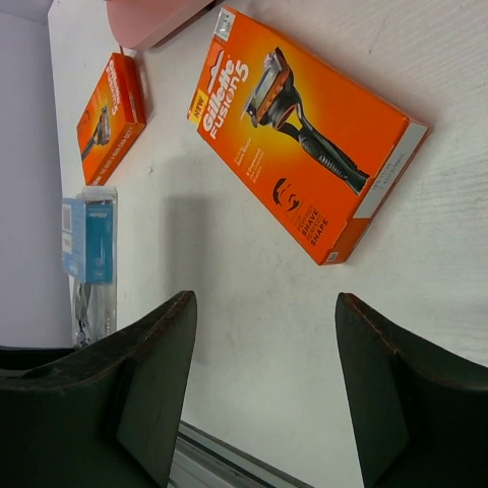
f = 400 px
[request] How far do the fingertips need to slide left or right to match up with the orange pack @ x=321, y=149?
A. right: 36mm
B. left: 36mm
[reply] A
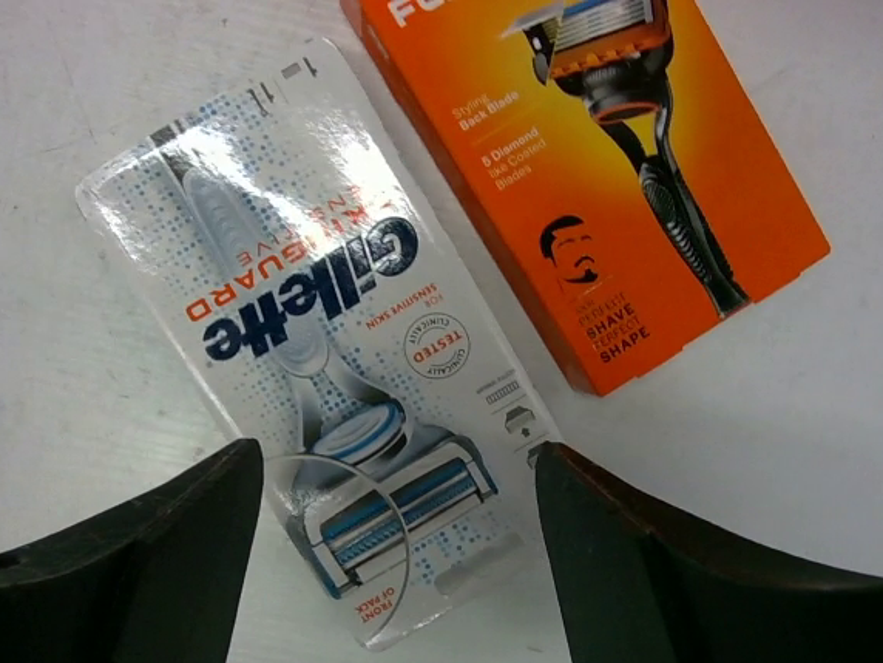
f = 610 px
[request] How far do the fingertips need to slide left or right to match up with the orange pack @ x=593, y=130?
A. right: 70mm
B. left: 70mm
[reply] A
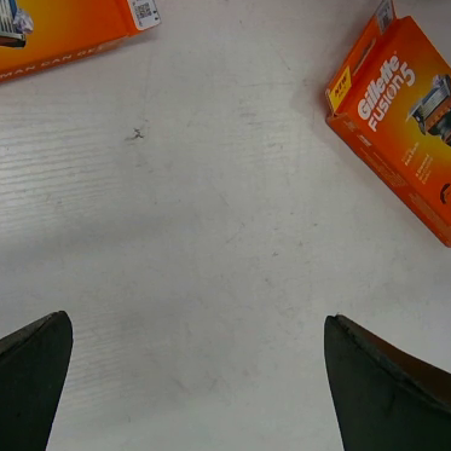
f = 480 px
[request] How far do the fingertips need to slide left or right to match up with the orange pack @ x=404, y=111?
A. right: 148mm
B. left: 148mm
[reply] A
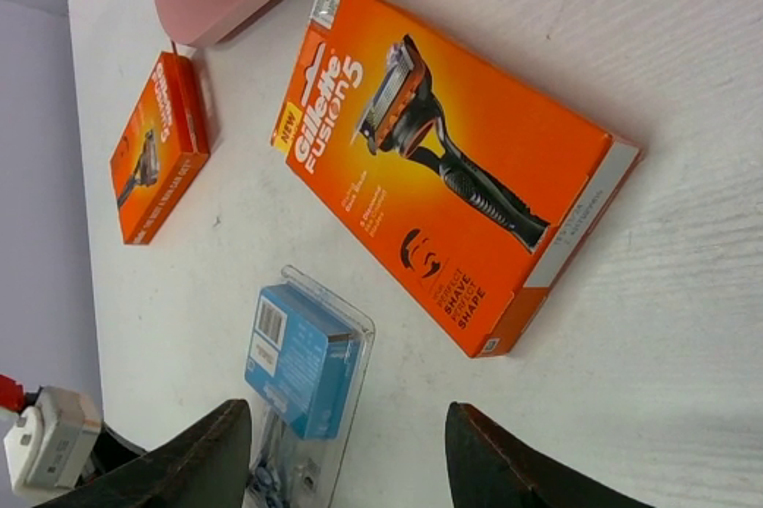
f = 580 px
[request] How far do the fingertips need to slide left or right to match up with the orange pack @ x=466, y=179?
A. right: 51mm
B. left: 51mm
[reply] A
